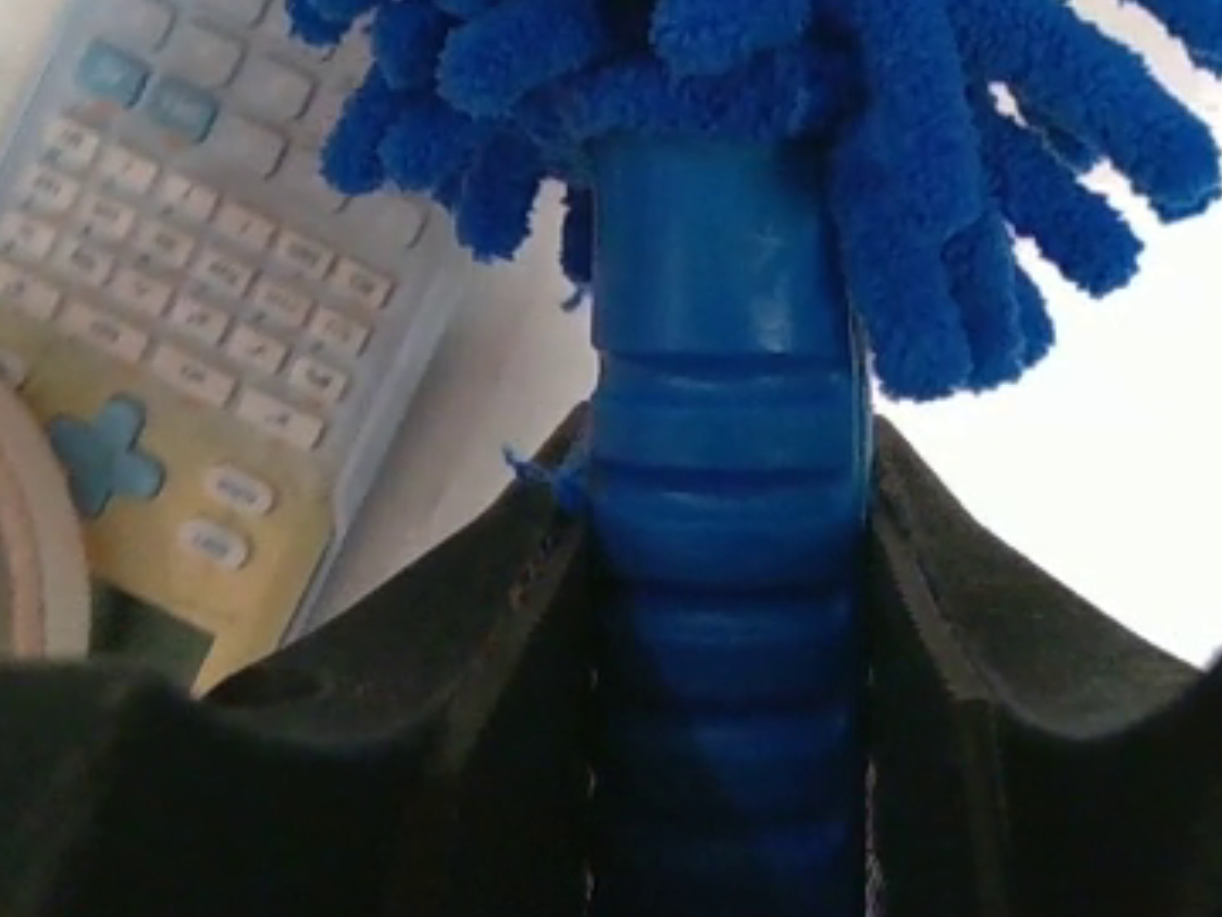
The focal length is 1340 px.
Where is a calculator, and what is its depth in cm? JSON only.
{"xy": [218, 327], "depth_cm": 21.9}
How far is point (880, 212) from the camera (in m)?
0.107
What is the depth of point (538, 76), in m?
0.107
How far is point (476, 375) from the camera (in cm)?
23.4
